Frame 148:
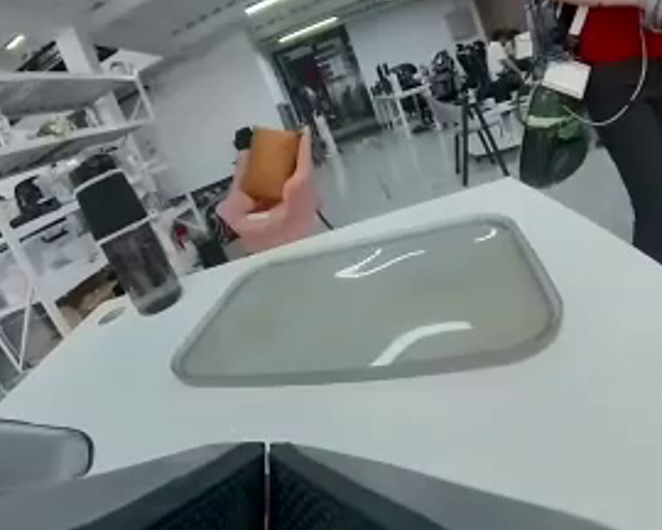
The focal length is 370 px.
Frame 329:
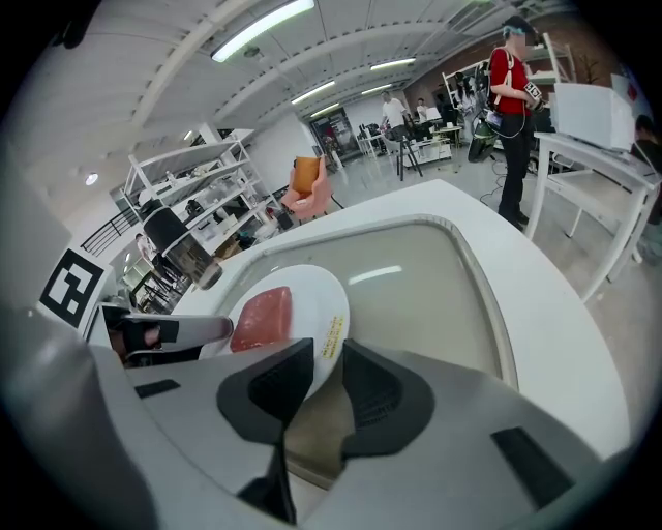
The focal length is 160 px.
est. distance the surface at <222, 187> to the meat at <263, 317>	2.51 meters
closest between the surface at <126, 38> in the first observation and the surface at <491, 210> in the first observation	the surface at <491, 210> in the first observation
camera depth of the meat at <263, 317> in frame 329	0.14 meters
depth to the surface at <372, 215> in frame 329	0.25 meters
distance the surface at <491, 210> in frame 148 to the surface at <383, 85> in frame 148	5.58 meters
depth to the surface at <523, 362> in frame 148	0.24 meters
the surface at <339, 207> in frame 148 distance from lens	3.49 meters
